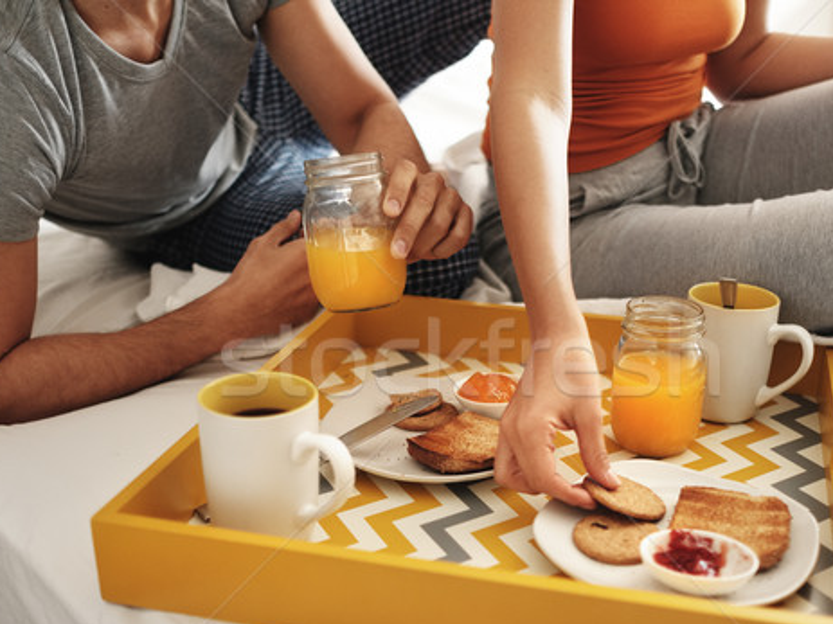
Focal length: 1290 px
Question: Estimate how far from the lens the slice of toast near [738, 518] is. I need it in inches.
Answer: The camera is 35.4 inches from the slice of toast near [738, 518].

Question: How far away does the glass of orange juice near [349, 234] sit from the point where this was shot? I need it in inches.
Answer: The camera is 42.7 inches from the glass of orange juice near [349, 234].

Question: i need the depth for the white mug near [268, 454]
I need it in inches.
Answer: About 33.7 inches from the camera.

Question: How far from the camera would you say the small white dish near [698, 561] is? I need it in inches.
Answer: I'd say 32.8 inches.

